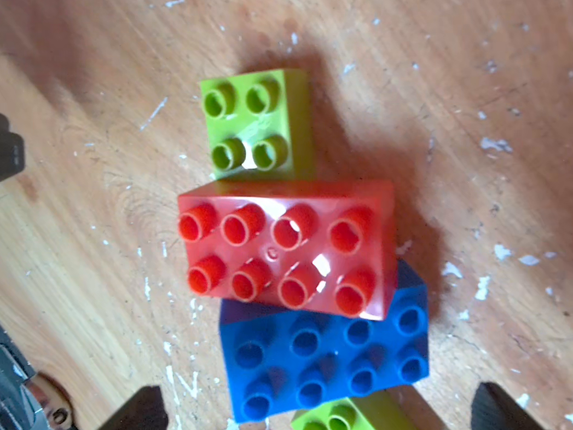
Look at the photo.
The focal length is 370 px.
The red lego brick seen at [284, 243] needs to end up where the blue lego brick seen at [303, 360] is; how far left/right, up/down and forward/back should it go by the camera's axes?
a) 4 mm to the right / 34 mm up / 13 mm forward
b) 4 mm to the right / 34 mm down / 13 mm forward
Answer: b) 4 mm to the right / 34 mm down / 13 mm forward
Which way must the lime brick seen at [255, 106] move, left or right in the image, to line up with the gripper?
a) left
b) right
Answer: b) right
